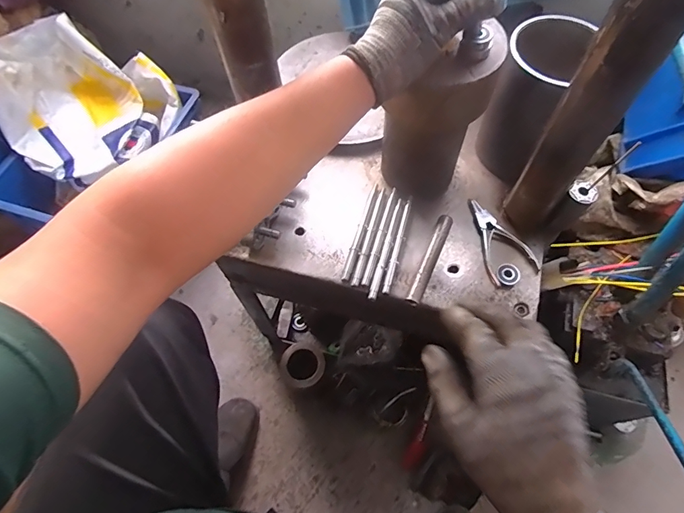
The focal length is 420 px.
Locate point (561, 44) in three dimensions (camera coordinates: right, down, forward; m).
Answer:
(0.286, -0.276, 0.529)

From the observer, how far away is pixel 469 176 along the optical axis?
2.104 feet

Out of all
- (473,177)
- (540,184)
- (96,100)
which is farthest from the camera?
(96,100)

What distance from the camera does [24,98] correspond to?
86.9 centimetres

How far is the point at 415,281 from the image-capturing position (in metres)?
0.547

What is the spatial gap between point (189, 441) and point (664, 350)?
2.206 feet

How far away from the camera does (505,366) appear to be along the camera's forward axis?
276mm

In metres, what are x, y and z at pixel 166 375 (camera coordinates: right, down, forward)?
(-0.201, 0.138, 0.501)

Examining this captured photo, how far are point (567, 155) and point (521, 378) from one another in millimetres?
305

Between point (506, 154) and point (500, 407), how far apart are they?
42.5cm

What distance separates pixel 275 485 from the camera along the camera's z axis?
33.60 inches

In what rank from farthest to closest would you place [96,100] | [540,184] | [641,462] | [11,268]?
[96,100] → [641,462] → [540,184] → [11,268]

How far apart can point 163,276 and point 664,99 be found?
2.598 ft

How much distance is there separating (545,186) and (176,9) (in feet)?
3.692

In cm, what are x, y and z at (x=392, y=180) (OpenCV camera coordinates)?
(7.7, -11.3, 62.6)

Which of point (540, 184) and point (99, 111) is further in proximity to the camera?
point (99, 111)

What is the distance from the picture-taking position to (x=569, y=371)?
1.012 ft

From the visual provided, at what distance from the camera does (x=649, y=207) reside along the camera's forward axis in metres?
0.647

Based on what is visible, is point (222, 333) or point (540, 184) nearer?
point (540, 184)

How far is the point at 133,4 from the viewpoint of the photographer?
1.185 m

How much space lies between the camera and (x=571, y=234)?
27.56 inches

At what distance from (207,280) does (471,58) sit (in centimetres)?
81.9
